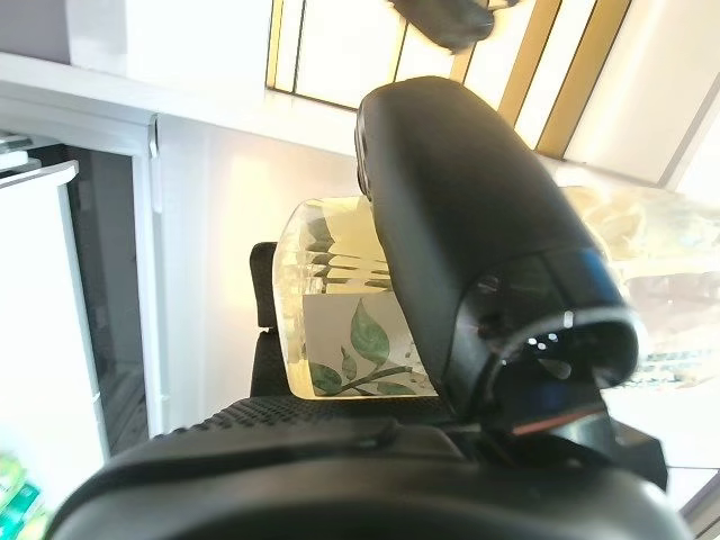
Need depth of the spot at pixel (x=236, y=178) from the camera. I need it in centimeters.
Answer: 33.8
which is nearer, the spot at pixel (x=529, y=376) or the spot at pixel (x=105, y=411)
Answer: spot at pixel (x=529, y=376)
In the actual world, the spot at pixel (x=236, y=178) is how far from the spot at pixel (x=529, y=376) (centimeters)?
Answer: 33.6
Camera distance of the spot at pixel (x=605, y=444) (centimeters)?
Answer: 4.7
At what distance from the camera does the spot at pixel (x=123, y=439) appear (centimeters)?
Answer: 57.1
